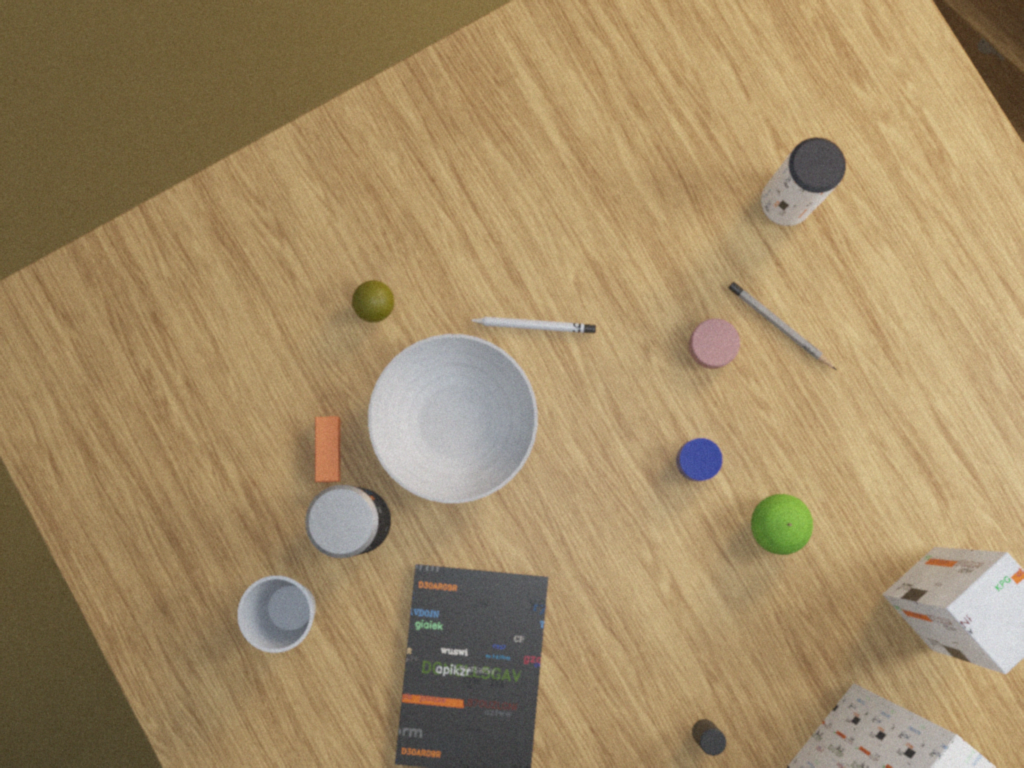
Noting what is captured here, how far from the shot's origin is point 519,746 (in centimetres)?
116.5

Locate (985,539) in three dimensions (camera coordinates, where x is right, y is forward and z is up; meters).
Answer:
(0.473, 1.196, -0.155)

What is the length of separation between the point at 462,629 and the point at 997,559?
0.50m

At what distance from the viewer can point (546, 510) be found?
120.1cm

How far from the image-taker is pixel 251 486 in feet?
3.95

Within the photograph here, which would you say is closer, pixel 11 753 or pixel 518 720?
pixel 518 720

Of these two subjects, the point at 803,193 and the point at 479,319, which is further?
the point at 479,319

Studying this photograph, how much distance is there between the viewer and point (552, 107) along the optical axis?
1247 millimetres

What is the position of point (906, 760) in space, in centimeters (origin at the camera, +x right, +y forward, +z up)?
(31.2, 94.8, -29.8)

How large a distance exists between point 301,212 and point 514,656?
0.50 m

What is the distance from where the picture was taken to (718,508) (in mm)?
1201

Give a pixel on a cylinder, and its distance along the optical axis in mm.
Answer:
[714,343], 1197 mm

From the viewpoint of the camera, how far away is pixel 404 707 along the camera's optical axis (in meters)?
1.17

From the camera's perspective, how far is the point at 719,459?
3.860ft

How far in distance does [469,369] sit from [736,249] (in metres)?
0.30

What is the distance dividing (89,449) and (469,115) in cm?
51.6

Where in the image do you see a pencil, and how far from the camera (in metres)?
(779, 324), 1.212 metres

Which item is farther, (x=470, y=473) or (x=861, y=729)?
(x=470, y=473)

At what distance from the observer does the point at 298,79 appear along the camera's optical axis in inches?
85.70
